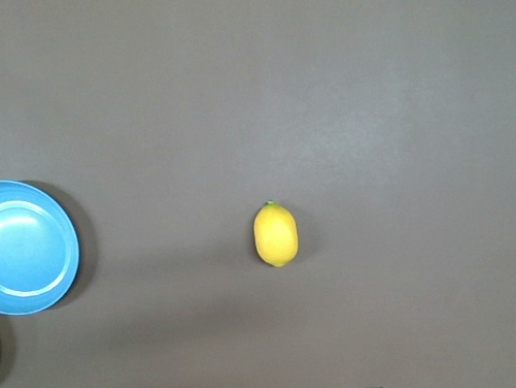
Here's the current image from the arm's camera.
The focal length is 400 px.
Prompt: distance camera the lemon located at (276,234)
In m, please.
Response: 0.544 m

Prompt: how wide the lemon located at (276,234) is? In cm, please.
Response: 5.9 cm

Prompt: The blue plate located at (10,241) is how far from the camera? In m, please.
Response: 0.596 m

